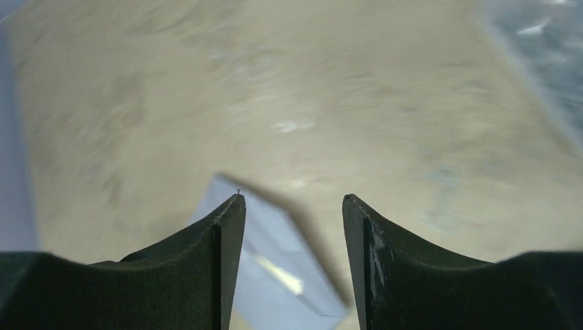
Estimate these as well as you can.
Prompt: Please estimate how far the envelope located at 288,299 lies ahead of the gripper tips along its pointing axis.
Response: 4.3cm

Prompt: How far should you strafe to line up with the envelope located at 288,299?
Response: left 0.8cm

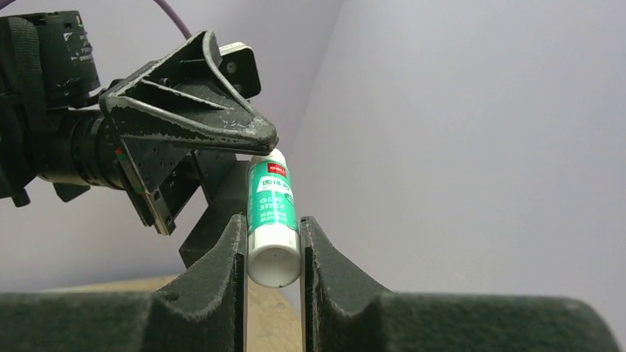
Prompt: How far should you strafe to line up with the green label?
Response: left 0.1cm

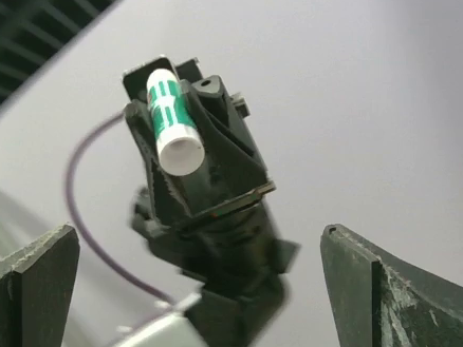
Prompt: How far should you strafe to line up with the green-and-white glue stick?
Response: left 0.9cm

